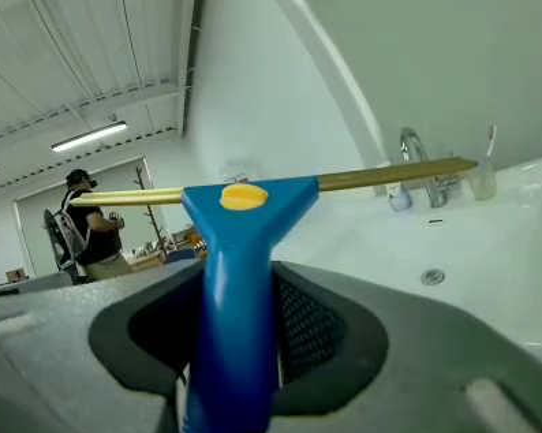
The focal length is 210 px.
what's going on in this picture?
a gripper is holding a blue squeegee with a yellow button next to a white sink, while a person in a black cap stands in the background.
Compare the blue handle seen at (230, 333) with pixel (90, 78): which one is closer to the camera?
The blue handle seen at (230, 333), by the look of it.
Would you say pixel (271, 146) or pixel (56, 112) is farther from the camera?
The farther one is pixel (56, 112).
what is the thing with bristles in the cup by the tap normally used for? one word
brushing
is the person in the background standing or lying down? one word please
standing
